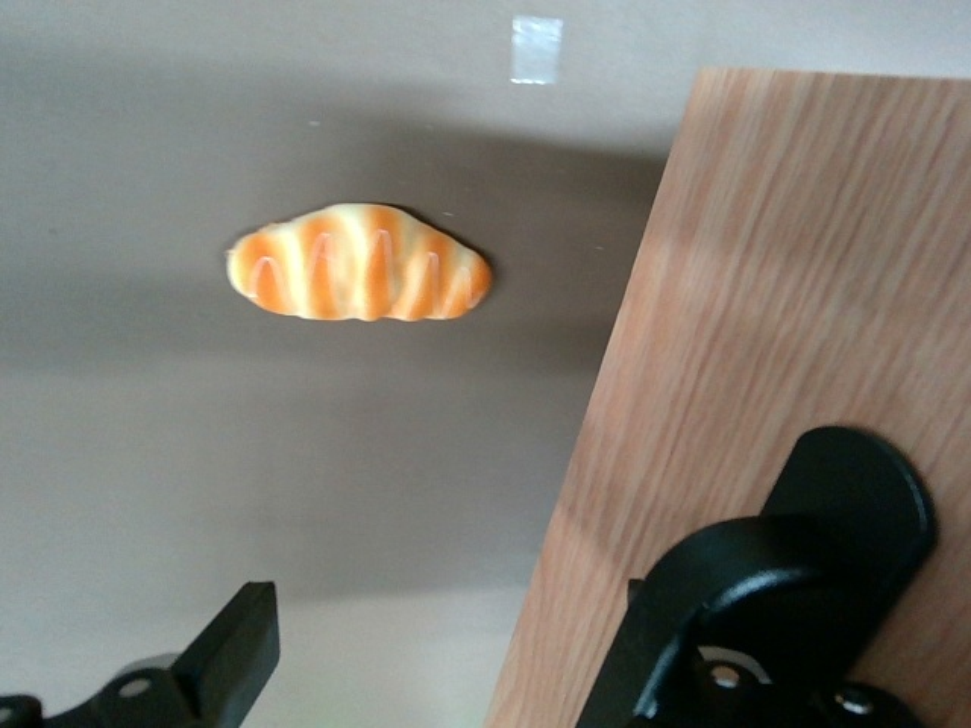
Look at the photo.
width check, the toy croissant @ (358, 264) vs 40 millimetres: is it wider Yes.
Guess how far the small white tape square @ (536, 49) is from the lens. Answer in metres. ~0.302 metres.
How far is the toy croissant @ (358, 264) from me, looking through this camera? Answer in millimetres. ~294 millimetres.
